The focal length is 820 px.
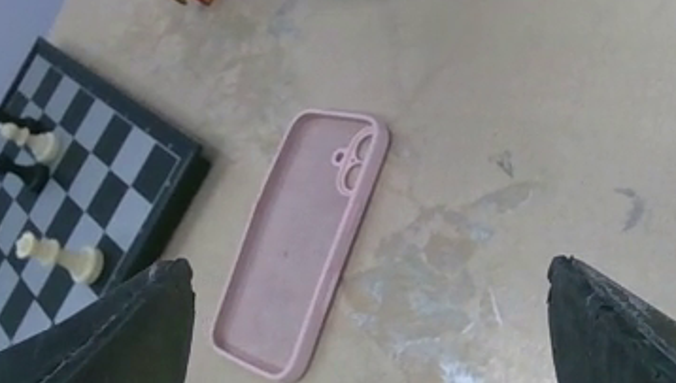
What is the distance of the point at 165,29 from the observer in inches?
25.78

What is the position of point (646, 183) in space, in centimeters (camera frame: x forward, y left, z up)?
(34.4, -13.2, 0.3)

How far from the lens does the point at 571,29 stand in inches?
15.64

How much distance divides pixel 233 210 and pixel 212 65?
12.8 cm

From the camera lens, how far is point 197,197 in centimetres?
54.8

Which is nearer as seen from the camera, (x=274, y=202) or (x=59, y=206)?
(x=274, y=202)

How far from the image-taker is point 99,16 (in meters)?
0.743

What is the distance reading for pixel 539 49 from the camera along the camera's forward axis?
1.331ft

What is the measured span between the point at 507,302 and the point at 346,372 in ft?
0.311

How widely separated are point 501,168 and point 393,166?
0.067m

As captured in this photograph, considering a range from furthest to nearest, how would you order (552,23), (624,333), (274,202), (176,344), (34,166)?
(34,166) → (274,202) → (552,23) → (176,344) → (624,333)

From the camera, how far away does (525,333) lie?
35.7 cm

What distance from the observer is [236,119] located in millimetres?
549

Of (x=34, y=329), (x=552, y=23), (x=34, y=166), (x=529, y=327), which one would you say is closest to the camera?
(x=529, y=327)

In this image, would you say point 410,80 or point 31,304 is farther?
point 31,304

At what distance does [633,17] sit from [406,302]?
0.174m

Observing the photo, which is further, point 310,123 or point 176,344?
point 310,123

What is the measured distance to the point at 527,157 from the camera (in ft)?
1.275

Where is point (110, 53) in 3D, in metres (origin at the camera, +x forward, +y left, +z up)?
(0.702, 0.193, 0.117)

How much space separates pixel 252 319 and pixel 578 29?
0.238 metres

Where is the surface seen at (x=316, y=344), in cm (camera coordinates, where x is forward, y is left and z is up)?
(43.4, 1.1, -8.0)

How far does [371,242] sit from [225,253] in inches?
4.51

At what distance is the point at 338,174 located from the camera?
0.464 m
